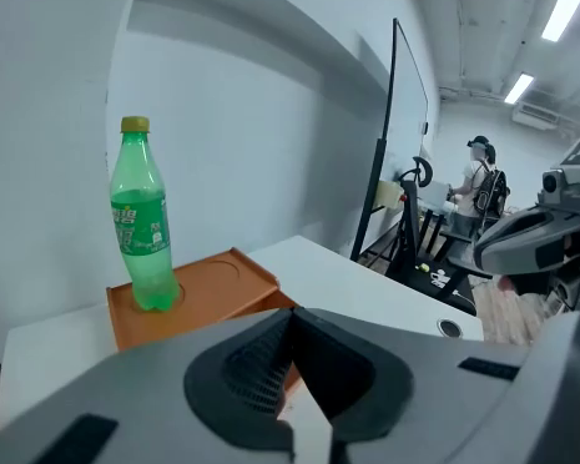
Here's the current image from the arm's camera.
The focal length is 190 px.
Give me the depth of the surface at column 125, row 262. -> Approximately 17.8 centimeters.
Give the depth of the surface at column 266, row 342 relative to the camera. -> 7.9 centimeters, roughly.
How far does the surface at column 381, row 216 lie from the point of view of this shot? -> It's roughly 216.0 centimeters from the lens.
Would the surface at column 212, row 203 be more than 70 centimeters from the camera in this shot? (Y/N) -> N
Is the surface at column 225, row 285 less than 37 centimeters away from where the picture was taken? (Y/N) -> Y
